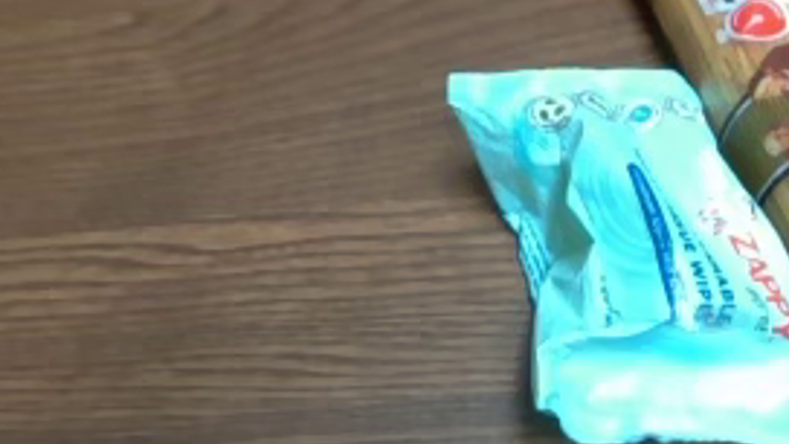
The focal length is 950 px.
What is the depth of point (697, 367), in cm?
23.4
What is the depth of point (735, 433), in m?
0.23
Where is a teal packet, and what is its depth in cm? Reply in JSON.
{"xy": [686, 349], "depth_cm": 23.5}
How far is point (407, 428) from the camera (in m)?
0.25
